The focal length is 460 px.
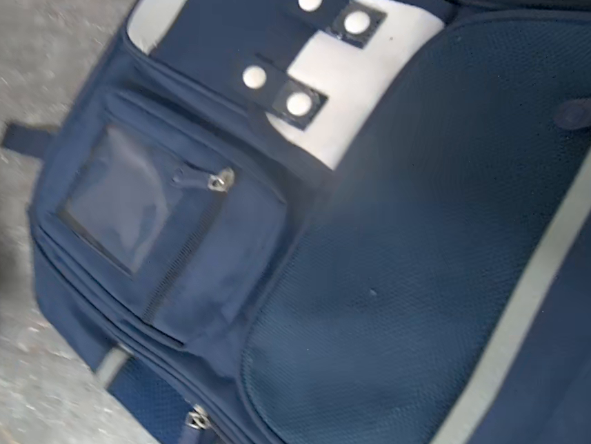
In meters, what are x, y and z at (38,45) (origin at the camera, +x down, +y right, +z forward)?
(-0.165, -0.252, 0.409)

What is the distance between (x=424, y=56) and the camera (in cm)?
27.4

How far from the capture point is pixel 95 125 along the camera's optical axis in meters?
0.31

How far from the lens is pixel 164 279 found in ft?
0.91

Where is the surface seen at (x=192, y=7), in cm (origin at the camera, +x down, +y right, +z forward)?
(-14.1, -7.3, 31.8)

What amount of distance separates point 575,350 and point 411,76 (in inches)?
5.38

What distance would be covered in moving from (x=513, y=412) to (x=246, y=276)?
0.422 ft

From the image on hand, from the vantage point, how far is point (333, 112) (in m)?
0.29

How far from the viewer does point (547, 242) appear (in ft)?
0.79

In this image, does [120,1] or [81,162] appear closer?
[81,162]

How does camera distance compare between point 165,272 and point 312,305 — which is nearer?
point 312,305

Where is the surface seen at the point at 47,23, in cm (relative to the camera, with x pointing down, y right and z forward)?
(-18.6, -24.5, 41.3)

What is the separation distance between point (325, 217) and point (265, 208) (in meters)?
0.04

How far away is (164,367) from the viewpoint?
0.28 m

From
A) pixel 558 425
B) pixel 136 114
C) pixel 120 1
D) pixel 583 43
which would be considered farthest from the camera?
pixel 120 1

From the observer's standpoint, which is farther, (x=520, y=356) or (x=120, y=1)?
(x=120, y=1)

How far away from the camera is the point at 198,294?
272 millimetres

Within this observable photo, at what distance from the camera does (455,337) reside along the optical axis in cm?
23.3

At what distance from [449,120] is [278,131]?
0.288ft

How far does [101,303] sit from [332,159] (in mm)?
173

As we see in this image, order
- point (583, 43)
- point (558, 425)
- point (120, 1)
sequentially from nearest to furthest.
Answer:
1. point (558, 425)
2. point (583, 43)
3. point (120, 1)

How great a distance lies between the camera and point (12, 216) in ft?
1.23

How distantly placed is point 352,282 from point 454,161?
0.07 m
